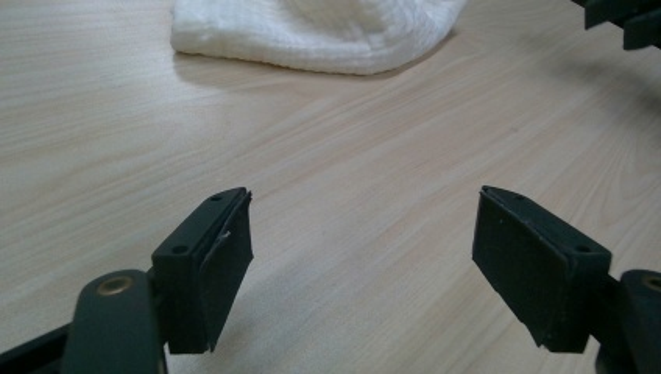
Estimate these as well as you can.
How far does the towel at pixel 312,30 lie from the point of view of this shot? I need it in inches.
9.8 in
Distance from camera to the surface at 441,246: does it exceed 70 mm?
yes
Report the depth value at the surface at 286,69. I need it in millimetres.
225 mm
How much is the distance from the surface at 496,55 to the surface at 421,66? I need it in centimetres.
9.9 cm
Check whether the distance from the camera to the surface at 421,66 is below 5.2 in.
no
